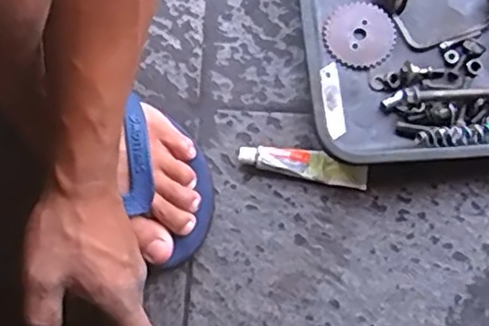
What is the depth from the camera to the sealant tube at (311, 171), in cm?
53.9
